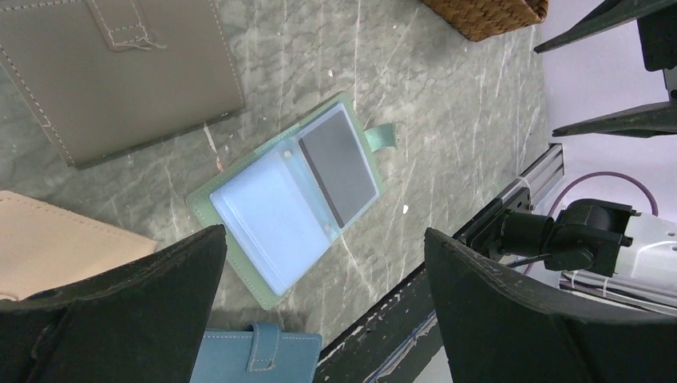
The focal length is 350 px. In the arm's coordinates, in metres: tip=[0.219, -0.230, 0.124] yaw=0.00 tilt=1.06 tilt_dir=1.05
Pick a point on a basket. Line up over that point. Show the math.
Basket: pixel (483, 19)
Spot straight below the gripper: (223, 215)
Offset right in the image ≈ 0.266 m
Offset up in the image ≈ 0.199 m
Image right, in the arm's axes = (cos(yaw), sin(yaw)) = (cos(0.00), sin(0.00)) = (1.000, 0.000)
Image up, in the arm's axes = (-sin(yaw), cos(yaw)) = (0.000, 1.000)
Move = offset right * image right + offset up * image up = 0.266 * (1.000, 0.000) + 0.199 * (0.000, 1.000) = (0.266, 0.199) m
Target = tip + move = (0.219, -0.230) + (0.266, 0.199) = (0.485, -0.031) m
Distance to move = sqrt(0.266^2 + 0.199^2) = 0.332 m
Lined up before the move (within 0.02 m)? 0.332 >= 0.02, so no
